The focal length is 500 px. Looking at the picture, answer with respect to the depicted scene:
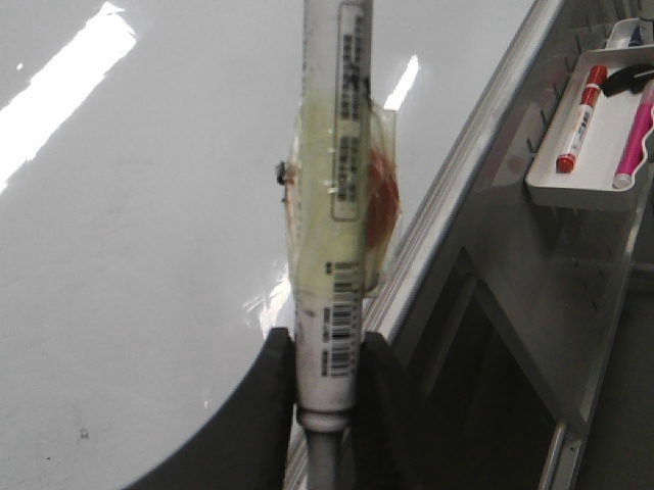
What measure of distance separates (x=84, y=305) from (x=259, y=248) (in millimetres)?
79

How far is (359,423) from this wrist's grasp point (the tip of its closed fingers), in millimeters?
19

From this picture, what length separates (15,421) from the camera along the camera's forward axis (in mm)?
195

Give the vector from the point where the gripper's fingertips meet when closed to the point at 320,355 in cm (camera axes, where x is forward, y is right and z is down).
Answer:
(-1.6, -0.1, -0.7)

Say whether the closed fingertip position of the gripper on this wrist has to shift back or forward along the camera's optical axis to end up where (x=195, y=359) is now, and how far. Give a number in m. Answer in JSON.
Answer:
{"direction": "forward", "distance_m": 0.103}

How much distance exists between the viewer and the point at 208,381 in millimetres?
217

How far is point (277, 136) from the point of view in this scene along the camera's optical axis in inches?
10.53

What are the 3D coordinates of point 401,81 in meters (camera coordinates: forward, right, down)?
(0.300, 0.044, -0.085)

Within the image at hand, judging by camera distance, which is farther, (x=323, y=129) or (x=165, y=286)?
(x=165, y=286)

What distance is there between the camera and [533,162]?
45.8cm

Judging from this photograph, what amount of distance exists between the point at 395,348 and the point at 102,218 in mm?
147

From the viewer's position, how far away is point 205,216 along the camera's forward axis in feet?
0.794

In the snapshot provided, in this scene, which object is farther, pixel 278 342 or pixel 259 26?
pixel 259 26

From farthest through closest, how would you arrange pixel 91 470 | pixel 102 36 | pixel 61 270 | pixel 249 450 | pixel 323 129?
pixel 102 36 > pixel 61 270 > pixel 91 470 > pixel 323 129 > pixel 249 450

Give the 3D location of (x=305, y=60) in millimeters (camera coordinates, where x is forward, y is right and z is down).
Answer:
(100, -4, -32)

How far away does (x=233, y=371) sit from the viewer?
0.221 metres

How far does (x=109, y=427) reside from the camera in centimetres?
20.2

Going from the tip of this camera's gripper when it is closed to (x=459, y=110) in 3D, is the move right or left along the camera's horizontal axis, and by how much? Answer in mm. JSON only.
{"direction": "right", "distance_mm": 80}

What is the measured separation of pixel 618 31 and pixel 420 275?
0.506 meters

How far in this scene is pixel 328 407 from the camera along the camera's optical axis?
10.1 centimetres

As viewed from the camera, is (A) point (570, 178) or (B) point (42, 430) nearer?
(B) point (42, 430)

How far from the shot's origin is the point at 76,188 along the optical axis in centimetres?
23.1

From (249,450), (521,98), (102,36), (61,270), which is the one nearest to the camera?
(249,450)

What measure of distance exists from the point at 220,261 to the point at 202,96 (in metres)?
0.090

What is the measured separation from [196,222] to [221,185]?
2.3cm

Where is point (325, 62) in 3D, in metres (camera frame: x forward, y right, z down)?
(0.097, 0.000, -0.031)
